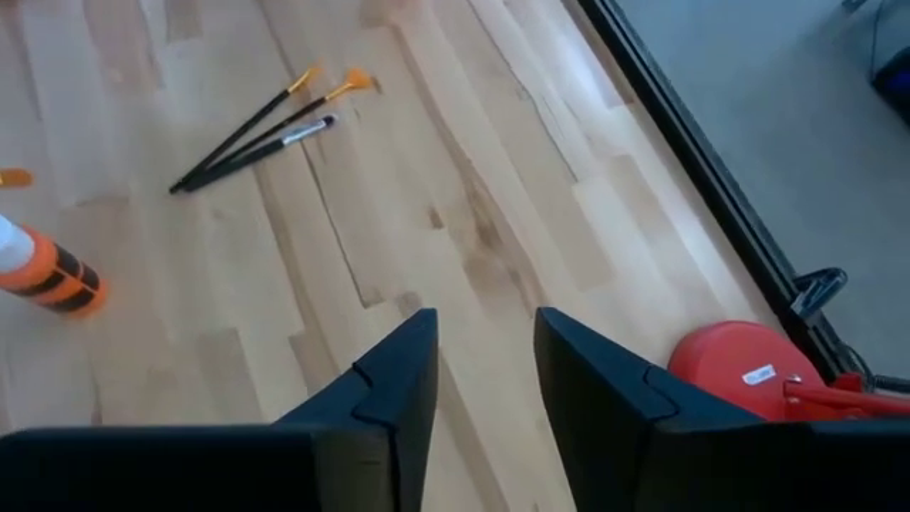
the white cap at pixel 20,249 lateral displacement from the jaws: 232 millimeters to the left
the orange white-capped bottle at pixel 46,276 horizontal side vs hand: left
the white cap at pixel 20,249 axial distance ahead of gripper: 124 millimeters
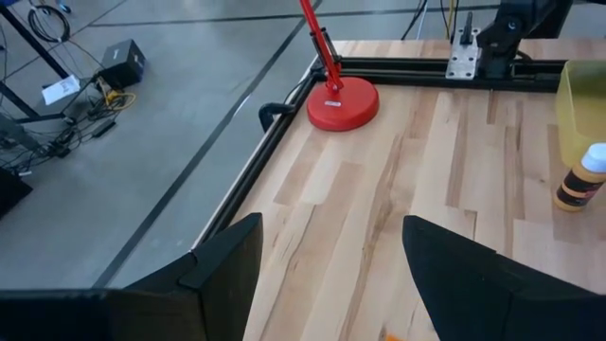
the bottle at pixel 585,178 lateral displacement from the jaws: 317 millimeters to the right
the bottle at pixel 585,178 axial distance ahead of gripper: 237 millimeters
